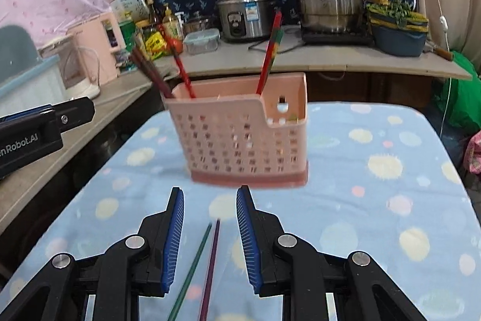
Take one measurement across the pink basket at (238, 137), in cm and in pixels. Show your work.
Real size ≈ 17.6 cm
Opposite edges: (178, 134), (306, 129)
Size in the image = √((306 − 178)² + (134 − 129)²) = 128 px
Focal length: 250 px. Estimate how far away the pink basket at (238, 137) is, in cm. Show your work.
Distance from the camera = focal length × real size ÷ size in the image = 250 × 17.6 ÷ 128 = 34.4 cm
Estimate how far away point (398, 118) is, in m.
0.40
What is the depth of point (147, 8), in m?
1.28
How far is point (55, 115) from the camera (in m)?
0.10
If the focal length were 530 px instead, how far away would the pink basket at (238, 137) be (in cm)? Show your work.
Distance from the camera = focal length × real size ÷ size in the image = 530 × 17.6 ÷ 128 = 72.9 cm
